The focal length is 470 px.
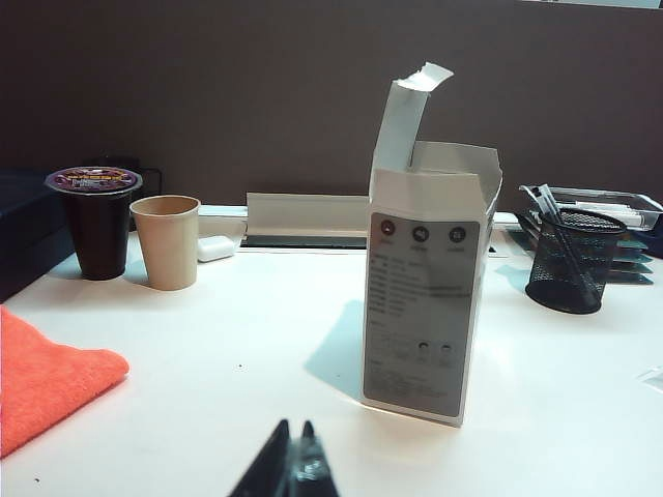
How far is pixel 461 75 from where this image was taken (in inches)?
27.90

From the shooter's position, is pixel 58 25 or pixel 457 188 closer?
pixel 457 188

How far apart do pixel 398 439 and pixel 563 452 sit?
0.117 m

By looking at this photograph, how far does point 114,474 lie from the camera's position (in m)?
0.304

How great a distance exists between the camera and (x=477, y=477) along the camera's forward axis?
315 mm

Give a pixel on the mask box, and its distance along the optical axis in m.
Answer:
(427, 291), 0.318 m

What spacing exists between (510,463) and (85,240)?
1.552ft

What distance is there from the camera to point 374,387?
0.363m

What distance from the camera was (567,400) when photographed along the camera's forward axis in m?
0.393

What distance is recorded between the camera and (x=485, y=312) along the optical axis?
1.725ft

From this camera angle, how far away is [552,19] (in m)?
0.684

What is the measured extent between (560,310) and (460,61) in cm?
39.2

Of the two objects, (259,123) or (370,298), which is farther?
(259,123)

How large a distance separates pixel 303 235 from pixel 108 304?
30.2 cm

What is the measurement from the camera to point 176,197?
0.558 m

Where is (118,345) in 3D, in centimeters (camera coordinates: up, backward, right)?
(-8.8, -43.6, -20.5)

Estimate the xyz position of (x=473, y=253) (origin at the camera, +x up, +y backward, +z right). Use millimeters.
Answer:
(-2, -304, 86)

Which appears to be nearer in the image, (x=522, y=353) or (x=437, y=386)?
(x=437, y=386)
